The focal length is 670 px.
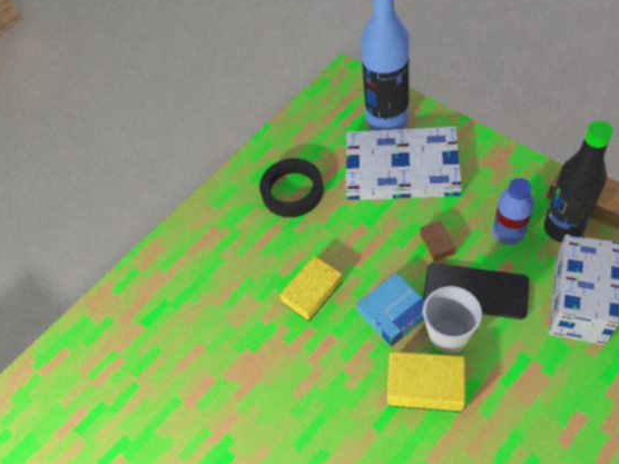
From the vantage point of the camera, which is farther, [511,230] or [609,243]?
[511,230]

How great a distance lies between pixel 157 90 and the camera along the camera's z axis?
2.57 m

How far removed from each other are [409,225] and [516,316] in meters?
0.22

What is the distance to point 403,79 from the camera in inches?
42.85

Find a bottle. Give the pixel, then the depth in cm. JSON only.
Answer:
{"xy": [513, 213], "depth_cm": 97.2}

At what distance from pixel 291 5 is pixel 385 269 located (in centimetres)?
196.4

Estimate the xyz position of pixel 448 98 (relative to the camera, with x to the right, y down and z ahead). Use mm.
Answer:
(487, -470, 2370)

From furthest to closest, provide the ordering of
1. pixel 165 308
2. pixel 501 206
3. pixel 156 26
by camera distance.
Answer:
pixel 156 26 → pixel 165 308 → pixel 501 206

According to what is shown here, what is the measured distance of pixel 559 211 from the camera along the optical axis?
38.62 inches

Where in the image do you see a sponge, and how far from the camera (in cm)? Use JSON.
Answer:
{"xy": [311, 288], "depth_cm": 101.2}

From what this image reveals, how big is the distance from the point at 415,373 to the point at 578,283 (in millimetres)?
252

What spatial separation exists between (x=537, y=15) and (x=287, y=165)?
1788 millimetres

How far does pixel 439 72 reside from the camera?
2.44 meters

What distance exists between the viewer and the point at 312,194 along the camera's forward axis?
1109 mm

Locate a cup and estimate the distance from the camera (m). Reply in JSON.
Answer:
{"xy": [451, 318], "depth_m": 0.984}

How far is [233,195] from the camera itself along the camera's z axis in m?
1.16

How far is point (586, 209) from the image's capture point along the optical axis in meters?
0.96

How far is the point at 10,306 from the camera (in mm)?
2133

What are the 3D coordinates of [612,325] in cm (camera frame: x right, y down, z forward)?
(39.7, 12.2, 89.0)

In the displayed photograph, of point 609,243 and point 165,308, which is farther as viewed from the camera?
point 165,308
